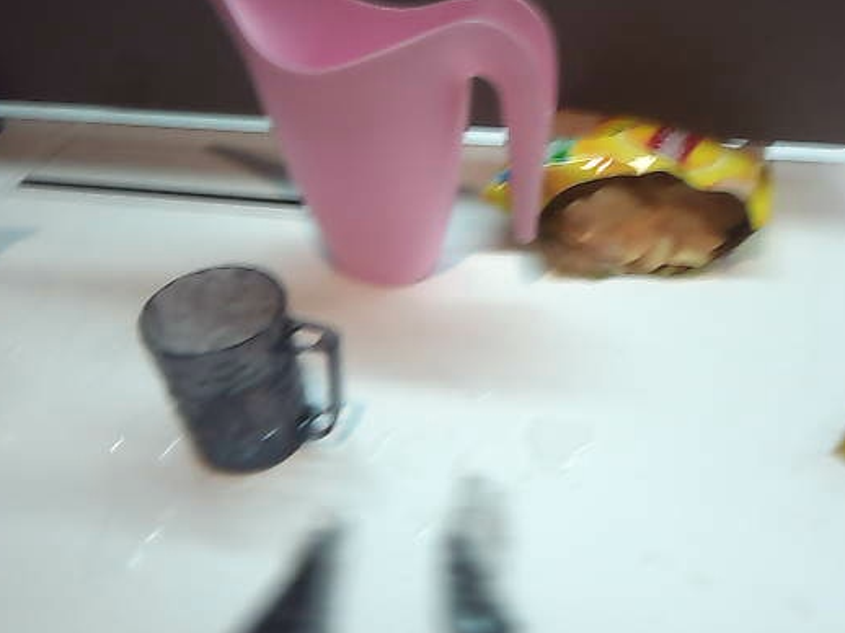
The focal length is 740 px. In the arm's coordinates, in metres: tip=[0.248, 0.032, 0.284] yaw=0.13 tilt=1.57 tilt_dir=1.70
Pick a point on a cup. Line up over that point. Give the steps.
Cup: at (225, 343)
Going straight down, the gripper lands: below the image
Gap right in the image ≈ -0.132 m
Gap up in the image ≈ 0.258 m
Image right, in the arm's axes = (cos(yaw), sin(yaw)) = (cos(0.13), sin(0.13)) = (0.992, 0.130)
Image up, in the arm's axes = (-sin(yaw), cos(yaw)) = (-0.130, 0.992)
Move = gap right · image right + gap up · image up = -0.132 · (0.992, 0.130) + 0.258 · (-0.130, 0.992) = (-0.164, 0.239) m
Target = tip + move = (0.248, 0.032) + (-0.164, 0.239) = (0.084, 0.271) m
Length of the move = √((-0.164)² + 0.239²) = 0.290 m
Lined up before moving (within 0.02 m)? 0.290 ≥ 0.02, so no
